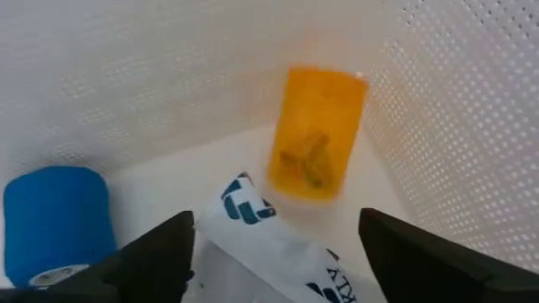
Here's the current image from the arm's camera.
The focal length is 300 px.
Cam view up-or-down from the tool axis for the small blue roll @ (59, 232): down
the small blue roll @ (59, 232) distance from lens (cm): 13.8
the small blue roll @ (59, 232) side relative to gripper (left/right): left
